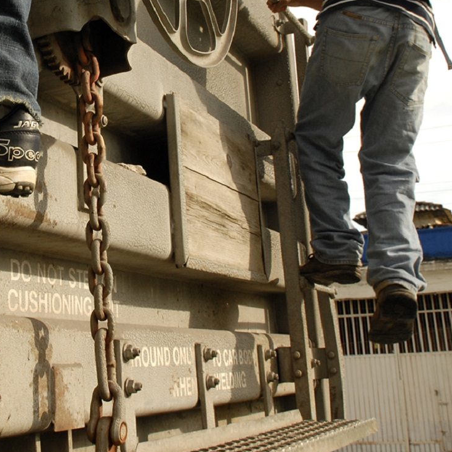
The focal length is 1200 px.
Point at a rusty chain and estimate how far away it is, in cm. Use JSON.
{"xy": [96, 240], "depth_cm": 207.0}
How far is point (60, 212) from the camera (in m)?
2.208
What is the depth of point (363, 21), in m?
3.183
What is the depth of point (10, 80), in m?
1.865
